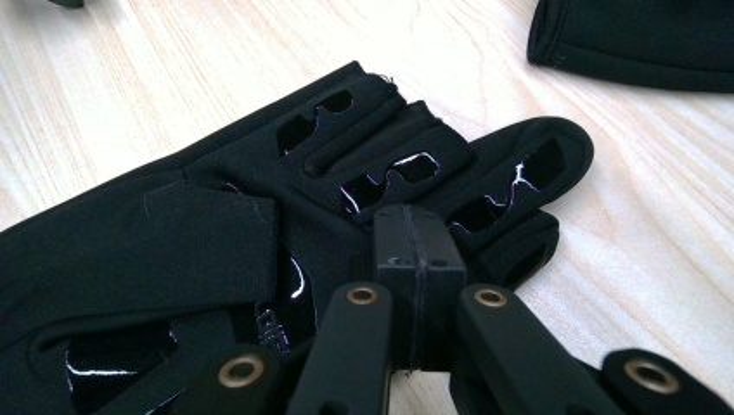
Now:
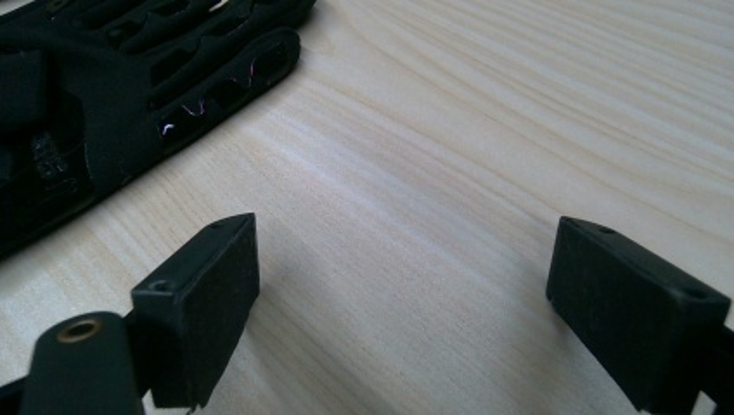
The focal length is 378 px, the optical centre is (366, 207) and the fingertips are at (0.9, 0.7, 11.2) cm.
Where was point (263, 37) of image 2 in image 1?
[522, 229]
